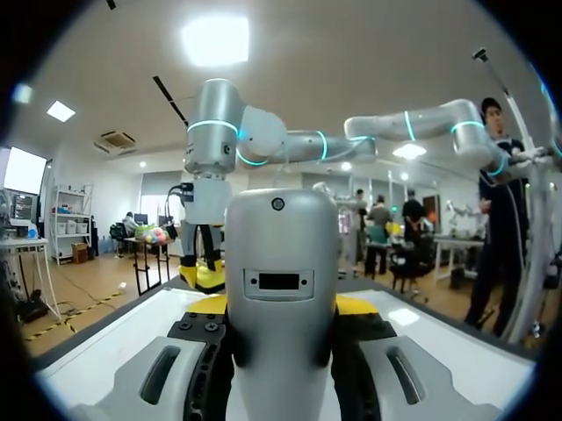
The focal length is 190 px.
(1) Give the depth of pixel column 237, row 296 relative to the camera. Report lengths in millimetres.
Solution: ~72 mm
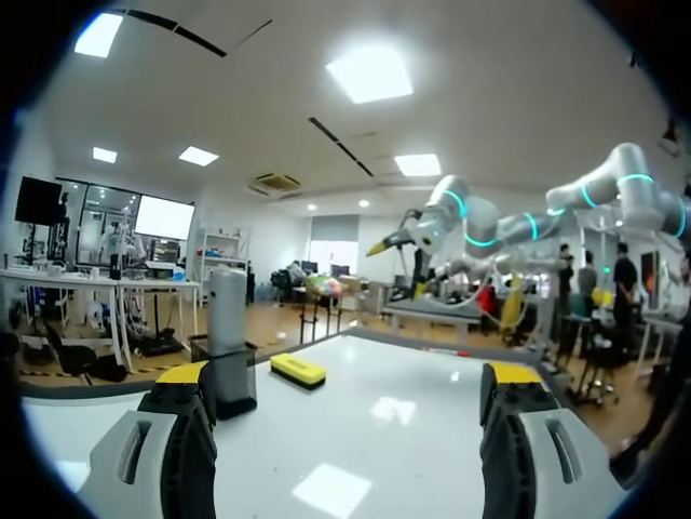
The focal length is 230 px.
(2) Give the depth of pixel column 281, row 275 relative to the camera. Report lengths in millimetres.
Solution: ~5265 mm
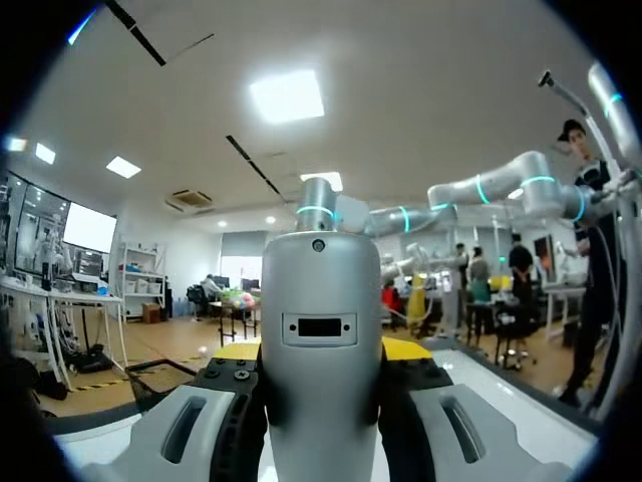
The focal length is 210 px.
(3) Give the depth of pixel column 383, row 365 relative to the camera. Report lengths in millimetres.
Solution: ~81 mm
